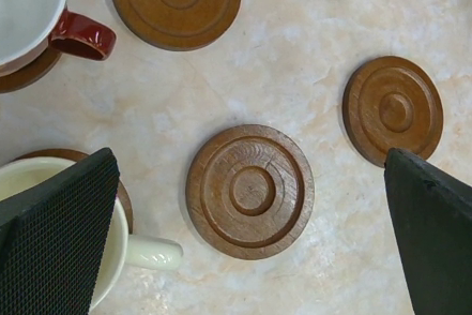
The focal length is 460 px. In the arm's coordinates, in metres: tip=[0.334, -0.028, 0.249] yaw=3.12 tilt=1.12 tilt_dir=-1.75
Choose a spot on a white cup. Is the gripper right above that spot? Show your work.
White cup: pixel (131, 250)
Spot straight below the gripper: (159, 189)
Offset right in the image ≈ -0.025 m
Offset up in the image ≈ -0.039 m
Image right, in the arm's axes = (cos(yaw), sin(yaw)) = (cos(3.12), sin(3.12)) = (-1.000, 0.022)
Image up, in the arm's axes = (-sin(yaw), cos(yaw)) = (-0.022, -1.000)
Move = offset right × image right + offset up × image up = -0.025 × (-1.000, 0.022) + (-0.039) × (-0.022, -1.000) = (0.026, 0.038) m
Goal = tip + move = (0.334, -0.028) + (0.026, 0.038) = (0.360, 0.010) m
Length of the move = √(0.026² + 0.038²) = 0.046 m
Lined up (within 0.02 m)? 0.046 ≥ 0.02, so no
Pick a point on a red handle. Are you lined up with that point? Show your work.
Red handle: pixel (84, 39)
Spot straight below the gripper: (159, 189)
Offset right in the image ≈ -0.061 m
Offset up in the image ≈ 0.087 m
Image right, in the arm's axes = (cos(yaw), sin(yaw)) = (cos(3.12), sin(3.12)) = (-1.000, 0.022)
Image up, in the arm's axes = (-sin(yaw), cos(yaw)) = (-0.022, -1.000)
Move = offset right × image right + offset up × image up = -0.061 × (-1.000, 0.022) + 0.087 × (-0.022, -1.000) = (0.059, -0.088) m
Goal = tip + move = (0.334, -0.028) + (0.059, -0.088) = (0.393, -0.116) m
Length of the move = √(0.059² + (-0.088)²) = 0.106 m
Lined up (within 0.02 m)? 0.106 ≥ 0.02, so no
